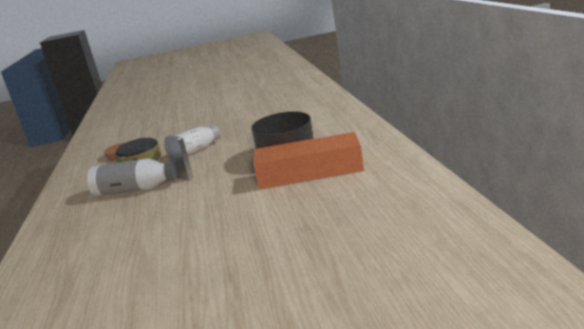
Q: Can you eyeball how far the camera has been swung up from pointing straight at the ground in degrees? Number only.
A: 65
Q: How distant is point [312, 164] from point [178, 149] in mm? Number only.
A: 238
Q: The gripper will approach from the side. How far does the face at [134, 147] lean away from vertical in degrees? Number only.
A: 89
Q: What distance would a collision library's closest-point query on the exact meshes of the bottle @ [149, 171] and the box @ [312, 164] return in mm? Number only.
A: 146
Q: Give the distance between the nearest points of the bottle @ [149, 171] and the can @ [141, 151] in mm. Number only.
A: 57
